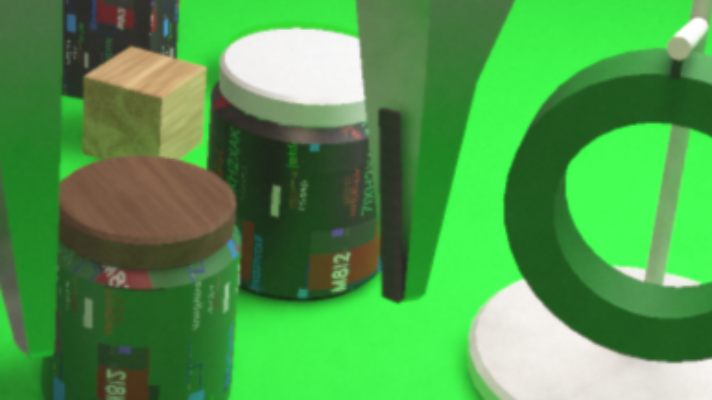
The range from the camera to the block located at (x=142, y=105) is 37.3 in.
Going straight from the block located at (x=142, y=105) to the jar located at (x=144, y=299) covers 9.7 in.
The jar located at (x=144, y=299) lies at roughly 28.3 in from the camera.
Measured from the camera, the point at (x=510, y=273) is 35.6 in away.
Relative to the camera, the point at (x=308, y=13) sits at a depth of 46.3 in.
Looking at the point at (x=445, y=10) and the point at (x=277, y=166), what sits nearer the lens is the point at (x=445, y=10).
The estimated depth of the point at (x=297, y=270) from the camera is 33.4 in.
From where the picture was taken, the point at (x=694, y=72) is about 24.0 in away.
